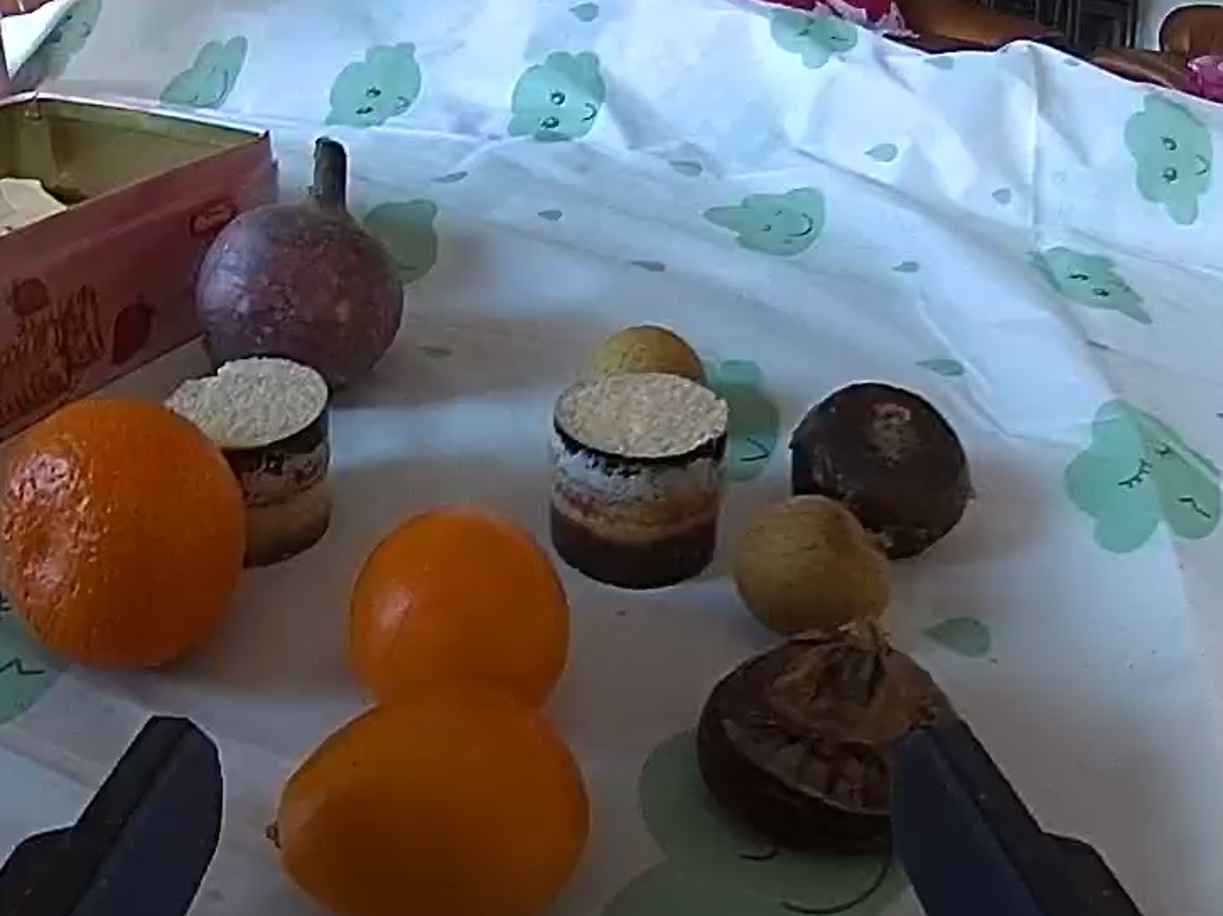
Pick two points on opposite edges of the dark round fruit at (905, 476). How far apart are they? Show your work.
Real size ≈ 3.9 cm
Opposite edges: (809, 411), (962, 516)
Size in the image = √((962 − 809)² + (516 − 411)²) = 186 px
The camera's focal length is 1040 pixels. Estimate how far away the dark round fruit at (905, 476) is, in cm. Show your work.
Distance from the camera = focal length × real size ÷ size in the image = 1040 × 3.9 ÷ 186 = 21.8 cm
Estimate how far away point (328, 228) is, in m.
0.236
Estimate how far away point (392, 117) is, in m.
0.463
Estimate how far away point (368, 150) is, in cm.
42.1
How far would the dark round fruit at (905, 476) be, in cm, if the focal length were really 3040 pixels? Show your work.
Distance from the camera = focal length × real size ÷ size in the image = 3040 × 3.9 ÷ 186 = 63.7 cm
